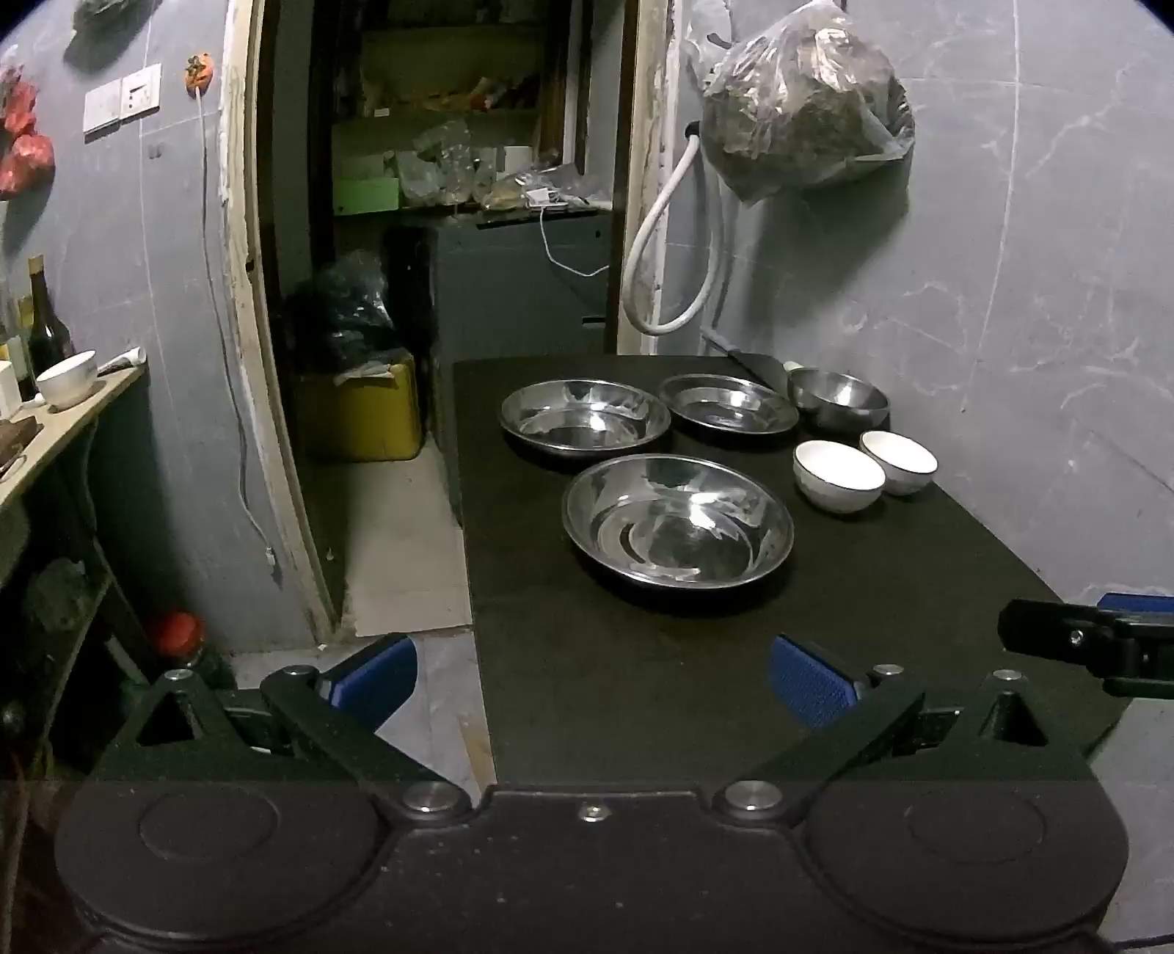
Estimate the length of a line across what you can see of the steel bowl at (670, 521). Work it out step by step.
Physical span ≈ 16.5 cm
Opposite edges: (563, 511), (793, 534)
Apparent span = sqrt((793 - 563)^2 + (534 - 511)^2) = 231 px
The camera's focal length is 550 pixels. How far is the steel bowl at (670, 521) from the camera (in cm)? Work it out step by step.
Depth = focal length * physical span / apparent span = 550 * 16.5 / 231 = 39.3 cm
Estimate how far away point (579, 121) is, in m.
1.72
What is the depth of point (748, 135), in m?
0.52
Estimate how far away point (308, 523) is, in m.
1.10
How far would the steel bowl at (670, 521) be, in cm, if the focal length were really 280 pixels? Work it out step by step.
Depth = focal length * physical span / apparent span = 280 * 16.5 / 231 = 20.0 cm
